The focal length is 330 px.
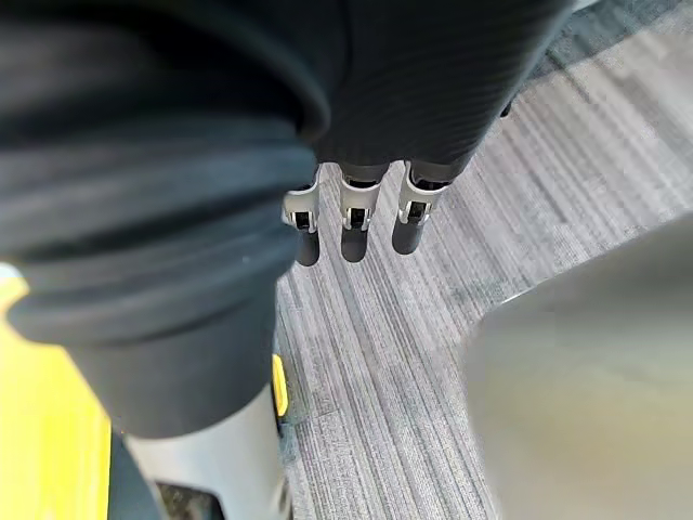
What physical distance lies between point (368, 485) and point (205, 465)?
2.044ft

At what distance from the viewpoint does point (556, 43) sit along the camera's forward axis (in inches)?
24.12

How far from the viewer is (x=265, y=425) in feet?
0.244

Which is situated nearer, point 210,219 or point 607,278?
point 210,219

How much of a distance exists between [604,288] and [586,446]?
86mm

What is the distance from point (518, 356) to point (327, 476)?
21.31 inches

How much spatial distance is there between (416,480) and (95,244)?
2.105 ft

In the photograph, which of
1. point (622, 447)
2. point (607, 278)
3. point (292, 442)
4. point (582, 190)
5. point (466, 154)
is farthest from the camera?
point (292, 442)

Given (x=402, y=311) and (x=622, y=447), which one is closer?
(x=622, y=447)

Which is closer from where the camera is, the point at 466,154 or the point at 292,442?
the point at 466,154

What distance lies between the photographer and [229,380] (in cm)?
6.3

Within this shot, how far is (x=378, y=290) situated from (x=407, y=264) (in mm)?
78

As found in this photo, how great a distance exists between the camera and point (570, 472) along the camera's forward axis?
0.553 feet

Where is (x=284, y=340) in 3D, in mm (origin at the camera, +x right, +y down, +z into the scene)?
(-116, 147, 728)

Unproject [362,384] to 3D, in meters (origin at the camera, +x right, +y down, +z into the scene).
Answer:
(0.050, 0.211, 0.630)

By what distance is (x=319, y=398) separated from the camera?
25.99 inches

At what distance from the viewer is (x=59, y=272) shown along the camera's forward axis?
0.150ft

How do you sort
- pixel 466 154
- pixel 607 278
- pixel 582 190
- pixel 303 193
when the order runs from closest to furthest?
pixel 466 154, pixel 303 193, pixel 607 278, pixel 582 190

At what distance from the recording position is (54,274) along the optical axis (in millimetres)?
46

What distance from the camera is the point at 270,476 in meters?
0.079

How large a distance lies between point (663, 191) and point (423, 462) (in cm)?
57.6

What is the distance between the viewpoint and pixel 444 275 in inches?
24.08

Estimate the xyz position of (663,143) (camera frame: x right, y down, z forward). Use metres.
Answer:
(0.521, -0.210, 0.507)
